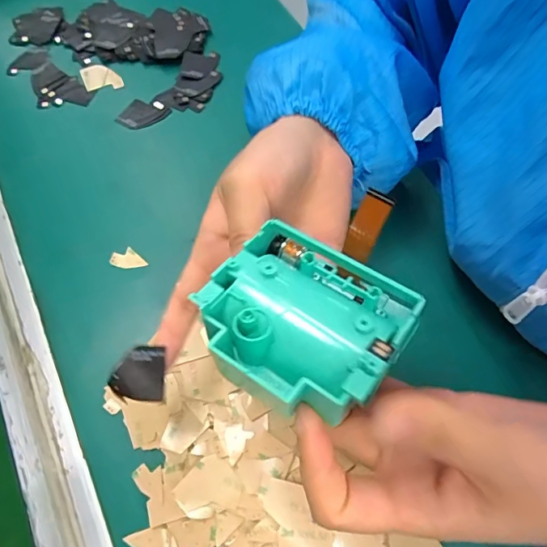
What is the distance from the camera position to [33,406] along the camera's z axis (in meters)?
0.284

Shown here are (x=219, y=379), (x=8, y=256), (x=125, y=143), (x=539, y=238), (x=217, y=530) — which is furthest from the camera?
(x=125, y=143)

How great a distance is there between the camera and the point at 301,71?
0.259 meters

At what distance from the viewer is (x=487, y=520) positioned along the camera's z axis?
0.513ft

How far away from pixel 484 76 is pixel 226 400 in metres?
0.232

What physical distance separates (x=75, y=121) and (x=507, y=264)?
13.99 inches

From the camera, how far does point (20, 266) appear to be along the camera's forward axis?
0.329m

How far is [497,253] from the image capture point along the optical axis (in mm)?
242

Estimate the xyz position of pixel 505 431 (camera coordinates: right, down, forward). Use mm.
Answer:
(80, 55, 156)

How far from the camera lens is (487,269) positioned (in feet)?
0.827

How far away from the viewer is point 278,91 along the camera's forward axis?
0.260 metres

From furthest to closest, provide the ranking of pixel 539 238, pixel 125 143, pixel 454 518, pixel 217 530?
pixel 125 143
pixel 217 530
pixel 539 238
pixel 454 518

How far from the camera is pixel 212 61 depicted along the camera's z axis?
0.412 meters

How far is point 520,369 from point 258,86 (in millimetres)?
250

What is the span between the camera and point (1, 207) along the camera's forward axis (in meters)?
0.350

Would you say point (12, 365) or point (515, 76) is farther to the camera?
point (12, 365)

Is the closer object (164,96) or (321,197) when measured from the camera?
(321,197)

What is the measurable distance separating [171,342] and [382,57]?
0.220m

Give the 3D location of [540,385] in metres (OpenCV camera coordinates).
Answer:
(0.175, 0.073, 0.295)

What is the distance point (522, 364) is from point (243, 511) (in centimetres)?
20.4

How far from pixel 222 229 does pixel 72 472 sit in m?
0.174

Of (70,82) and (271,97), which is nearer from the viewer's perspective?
(271,97)

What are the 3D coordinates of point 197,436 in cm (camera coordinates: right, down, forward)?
(-4.5, 9.6, 26.6)
